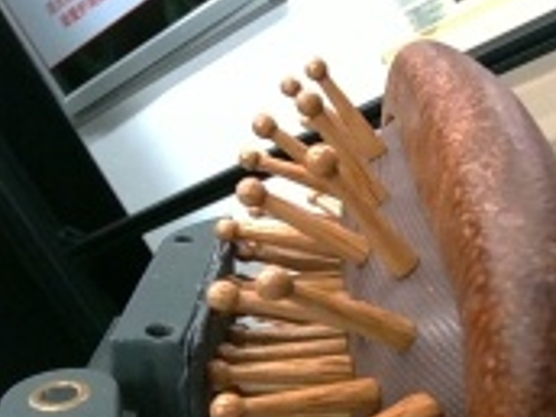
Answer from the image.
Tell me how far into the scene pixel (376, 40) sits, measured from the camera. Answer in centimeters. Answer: approximately 132.1 centimeters
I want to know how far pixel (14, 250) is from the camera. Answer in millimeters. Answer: approximately 1483 millimeters
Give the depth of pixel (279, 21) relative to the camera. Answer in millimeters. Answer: approximately 1347 millimeters
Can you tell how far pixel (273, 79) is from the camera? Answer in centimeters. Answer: approximately 140.5 centimeters
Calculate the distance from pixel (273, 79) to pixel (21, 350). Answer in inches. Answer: approximately 29.5 inches
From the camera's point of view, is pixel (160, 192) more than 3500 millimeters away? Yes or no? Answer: no
